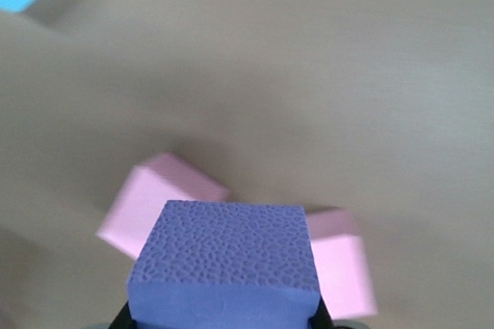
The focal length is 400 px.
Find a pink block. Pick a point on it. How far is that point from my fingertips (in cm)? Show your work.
Where the fingertips would meet: pixel (227, 297), depth ~ 16.4 cm
Pink block: pixel (164, 177), depth ~ 29.1 cm
Ahead = object depth - fingertip depth = 29.1 - 16.4 = 12.7 cm
Right of the fingertips ~ -5.4 cm
Down from the fingertips ~ -4.0 cm
Total distance = sqrt(ahead**2 + right**2 + down**2) = sqrt(12.7**2 + (-5.4)**2 + (-4.0)**2) = 14.4 cm
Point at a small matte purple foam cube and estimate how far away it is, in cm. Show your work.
Pixel: (223, 284)
Edges: (129, 299), (319, 299)
Apparent size = 319 - 129 = 190 px
True size ~ 5.8 cm
Depth = focal length * true size / apparent size = 400 * 5.8 / 190 = 12.2 cm
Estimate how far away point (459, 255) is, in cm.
32.7
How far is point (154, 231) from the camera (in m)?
0.147
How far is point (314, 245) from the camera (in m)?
0.277
